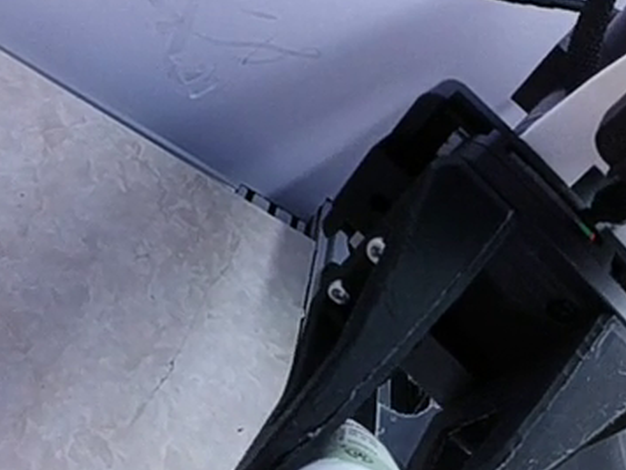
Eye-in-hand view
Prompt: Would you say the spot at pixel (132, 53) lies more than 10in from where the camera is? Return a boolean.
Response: True

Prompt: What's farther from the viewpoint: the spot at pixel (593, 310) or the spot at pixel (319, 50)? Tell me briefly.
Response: I think the spot at pixel (319, 50).

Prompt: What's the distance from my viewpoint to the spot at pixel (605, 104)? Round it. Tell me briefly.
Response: Estimated at 5in.

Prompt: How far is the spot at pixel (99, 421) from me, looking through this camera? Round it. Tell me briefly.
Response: 15in.

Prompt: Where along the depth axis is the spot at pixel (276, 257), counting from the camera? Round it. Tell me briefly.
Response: 24in or so.

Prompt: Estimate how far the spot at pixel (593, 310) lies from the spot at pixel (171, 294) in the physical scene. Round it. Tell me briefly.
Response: Around 16in.

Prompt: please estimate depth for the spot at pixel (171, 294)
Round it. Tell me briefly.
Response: The spot at pixel (171, 294) sits about 20in away.

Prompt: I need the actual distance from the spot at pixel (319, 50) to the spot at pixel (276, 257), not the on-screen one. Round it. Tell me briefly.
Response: I'd say 9in.

